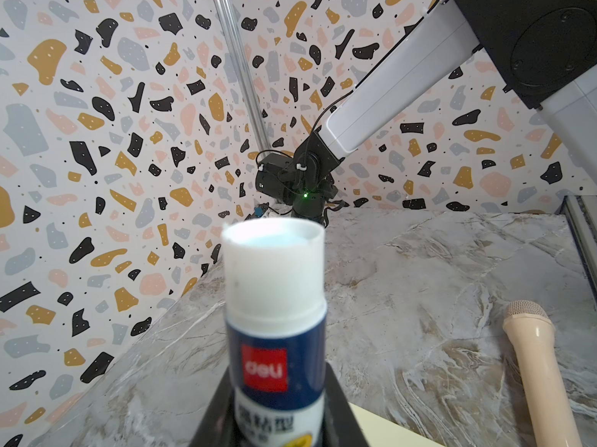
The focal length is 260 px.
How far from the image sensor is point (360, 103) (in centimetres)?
32.9

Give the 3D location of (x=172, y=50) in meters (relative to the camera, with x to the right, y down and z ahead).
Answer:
(-0.288, -0.367, 0.583)

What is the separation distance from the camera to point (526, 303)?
0.355 meters

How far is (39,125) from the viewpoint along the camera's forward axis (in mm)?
400

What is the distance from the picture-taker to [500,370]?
338 millimetres

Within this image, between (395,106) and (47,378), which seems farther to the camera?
(47,378)

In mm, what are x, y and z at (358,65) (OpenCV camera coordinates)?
(141, -351, 640)

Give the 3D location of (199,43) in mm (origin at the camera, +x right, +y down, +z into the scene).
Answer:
(-247, -417, 641)

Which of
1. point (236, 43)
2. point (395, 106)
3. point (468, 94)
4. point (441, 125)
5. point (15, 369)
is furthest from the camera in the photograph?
point (236, 43)

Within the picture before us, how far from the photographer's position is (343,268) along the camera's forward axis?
55.2 centimetres

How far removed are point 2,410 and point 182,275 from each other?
355 millimetres

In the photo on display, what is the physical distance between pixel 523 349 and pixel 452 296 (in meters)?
0.123

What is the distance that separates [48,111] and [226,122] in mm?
390

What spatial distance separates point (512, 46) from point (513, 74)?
2.1 cm

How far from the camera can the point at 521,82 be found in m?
0.248

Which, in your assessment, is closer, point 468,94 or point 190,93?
point 468,94

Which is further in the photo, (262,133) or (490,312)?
(262,133)

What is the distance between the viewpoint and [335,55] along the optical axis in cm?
65.1

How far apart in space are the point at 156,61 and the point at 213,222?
369mm

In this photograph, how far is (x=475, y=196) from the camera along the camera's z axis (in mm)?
664

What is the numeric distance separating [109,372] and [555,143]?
976mm

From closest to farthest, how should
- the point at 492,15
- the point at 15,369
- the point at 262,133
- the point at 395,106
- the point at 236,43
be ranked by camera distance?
the point at 492,15, the point at 395,106, the point at 15,369, the point at 236,43, the point at 262,133

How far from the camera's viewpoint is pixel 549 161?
57.2 centimetres
